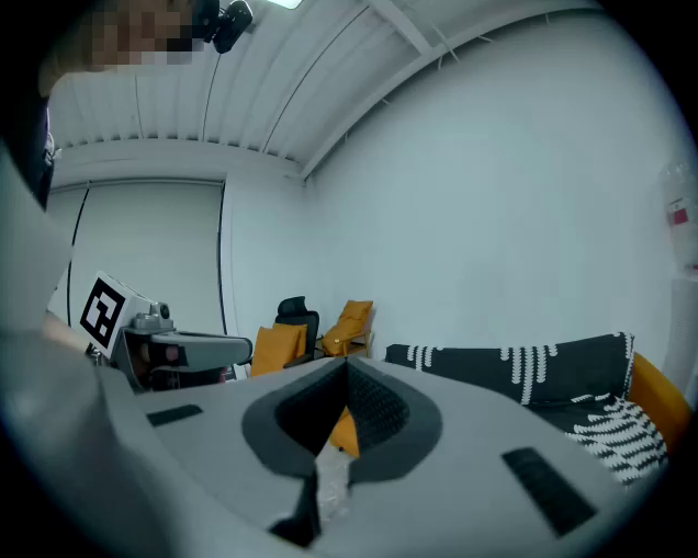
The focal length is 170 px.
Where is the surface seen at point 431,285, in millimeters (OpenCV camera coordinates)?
(516, 42, 971)

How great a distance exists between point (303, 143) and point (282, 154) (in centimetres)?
29.5

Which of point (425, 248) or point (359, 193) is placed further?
point (359, 193)

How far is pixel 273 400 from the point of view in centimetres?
5.3

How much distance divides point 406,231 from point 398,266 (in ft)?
0.82

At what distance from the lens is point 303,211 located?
1.85 m

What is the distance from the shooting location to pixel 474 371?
0.70 m

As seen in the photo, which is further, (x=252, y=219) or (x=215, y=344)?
(x=252, y=219)

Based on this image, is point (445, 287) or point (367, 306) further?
point (367, 306)

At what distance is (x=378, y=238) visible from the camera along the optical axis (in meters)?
1.26

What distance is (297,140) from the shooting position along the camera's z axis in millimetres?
1480

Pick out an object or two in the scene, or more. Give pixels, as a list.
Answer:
- blanket (525, 367)

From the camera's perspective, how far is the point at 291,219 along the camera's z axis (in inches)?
68.26

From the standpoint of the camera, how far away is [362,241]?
138.3 cm

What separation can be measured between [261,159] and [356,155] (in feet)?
3.65

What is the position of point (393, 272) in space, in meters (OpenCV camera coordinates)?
(0.322, -0.047, 1.176)

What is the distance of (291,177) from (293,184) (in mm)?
113

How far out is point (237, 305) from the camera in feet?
4.18
